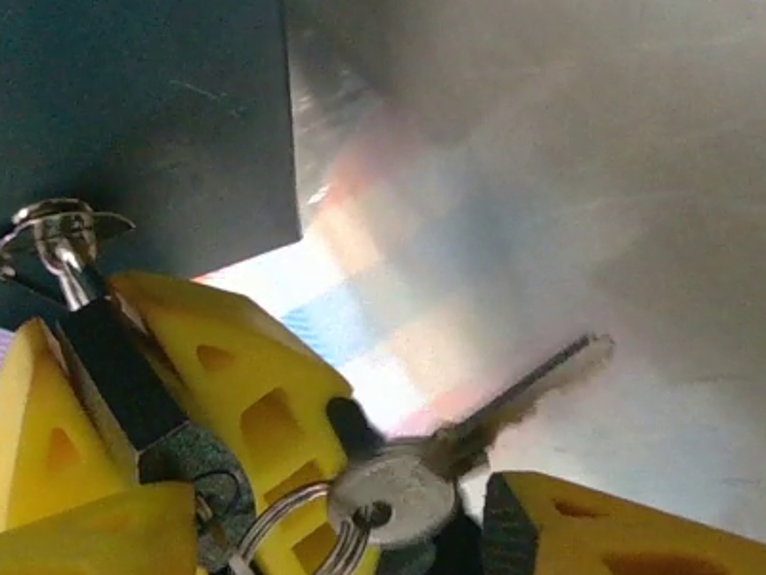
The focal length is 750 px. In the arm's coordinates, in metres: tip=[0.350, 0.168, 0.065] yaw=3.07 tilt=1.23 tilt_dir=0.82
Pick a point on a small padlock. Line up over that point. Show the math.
Small padlock: at (128, 356)
Spot straight below the gripper: (678, 307)
Offset right in the picture ≈ -0.031 m
Offset up in the picture ≈ 0.001 m
Picture right, in the arm's axes = (cos(yaw), sin(yaw)) = (cos(3.07), sin(3.07)) = (-0.997, 0.072)
Picture up, in the arm's axes = (-sin(yaw), cos(yaw)) = (-0.072, -0.997)
Move = offset right · picture right + offset up · picture up = -0.031 · (-0.997, 0.072) + 0.001 · (-0.072, -0.997) = (0.031, -0.003) m
Goal = tip + move = (0.350, 0.168) + (0.031, -0.003) = (0.381, 0.165) m
Length of the move = √(0.031² + (-0.003)²) = 0.031 m
Lined up before moving (within 0.02 m)? 0.031 ≥ 0.02, so no
